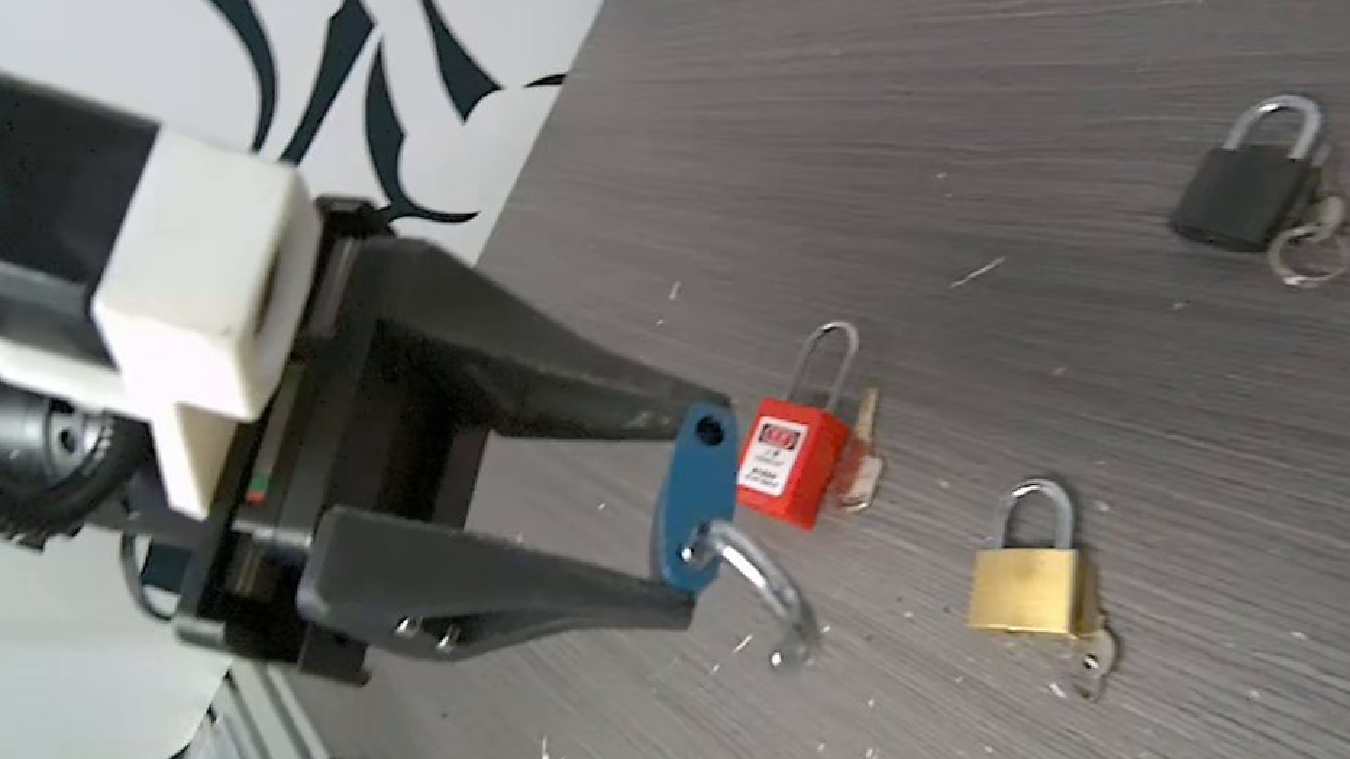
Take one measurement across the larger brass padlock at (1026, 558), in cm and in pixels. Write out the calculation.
Physical size ≈ 3.4 cm
Edges: (978, 558), (1084, 558)
Apparent size = 1084 - 978 = 106 px
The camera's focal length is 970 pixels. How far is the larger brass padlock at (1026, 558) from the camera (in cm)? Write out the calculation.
Distance from the camera = focal length * physical size / apparent size = 970 * 3.4 / 106 = 31.1 cm
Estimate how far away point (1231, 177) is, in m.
0.327
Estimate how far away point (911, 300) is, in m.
0.422
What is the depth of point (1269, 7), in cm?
35.3
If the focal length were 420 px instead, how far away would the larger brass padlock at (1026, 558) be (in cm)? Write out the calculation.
Distance from the camera = focal length * physical size / apparent size = 420 * 3.4 / 106 = 13.5 cm
